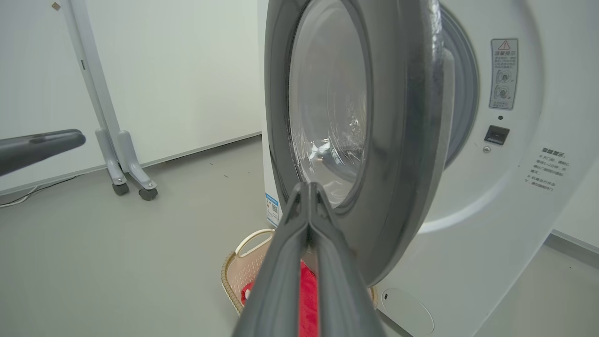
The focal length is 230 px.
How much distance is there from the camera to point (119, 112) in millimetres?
841

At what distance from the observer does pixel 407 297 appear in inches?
16.21

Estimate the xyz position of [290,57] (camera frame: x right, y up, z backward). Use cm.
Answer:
(-0.9, 17.6, -37.2)

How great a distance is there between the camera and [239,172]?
1050 millimetres

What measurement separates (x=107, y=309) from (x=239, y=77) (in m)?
0.96

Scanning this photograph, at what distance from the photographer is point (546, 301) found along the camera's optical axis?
1.805 ft

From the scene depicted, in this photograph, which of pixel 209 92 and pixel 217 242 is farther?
pixel 209 92

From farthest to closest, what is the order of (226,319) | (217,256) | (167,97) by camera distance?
(167,97) > (217,256) > (226,319)

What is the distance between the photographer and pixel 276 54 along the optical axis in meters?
0.38

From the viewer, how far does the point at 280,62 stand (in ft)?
1.25

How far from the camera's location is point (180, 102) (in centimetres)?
96.5

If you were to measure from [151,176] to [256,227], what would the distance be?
0.57 metres

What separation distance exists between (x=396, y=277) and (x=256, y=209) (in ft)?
1.73

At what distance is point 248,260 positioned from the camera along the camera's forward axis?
54.9 cm

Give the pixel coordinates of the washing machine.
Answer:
(514, 197)

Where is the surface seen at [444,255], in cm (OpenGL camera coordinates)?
(22.4, -13.4, -34.0)

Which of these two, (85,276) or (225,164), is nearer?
(85,276)

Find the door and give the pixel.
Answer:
[398, 141]

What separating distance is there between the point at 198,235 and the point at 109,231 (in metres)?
0.27
